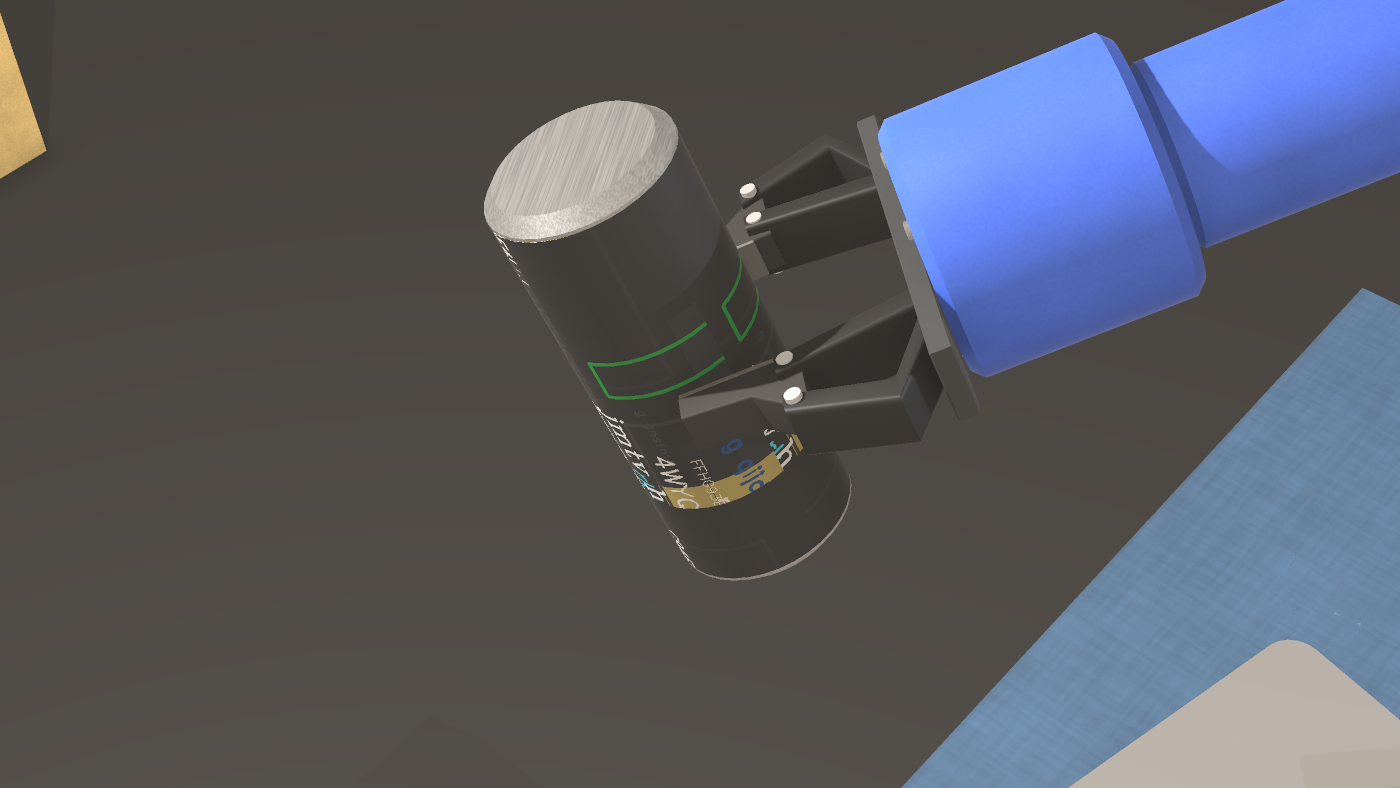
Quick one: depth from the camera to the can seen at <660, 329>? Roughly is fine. 0.5 m.
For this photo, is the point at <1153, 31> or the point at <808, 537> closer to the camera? The point at <808, 537>.
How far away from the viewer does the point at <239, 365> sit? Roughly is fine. 1.9 m.
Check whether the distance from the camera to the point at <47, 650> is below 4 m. Yep.
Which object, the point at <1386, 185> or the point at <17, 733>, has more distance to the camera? The point at <1386, 185>.
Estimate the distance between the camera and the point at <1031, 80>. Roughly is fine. 0.5 m.
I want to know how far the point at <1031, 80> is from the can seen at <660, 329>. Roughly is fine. 0.1 m.
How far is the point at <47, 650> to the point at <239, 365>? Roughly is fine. 0.3 m.
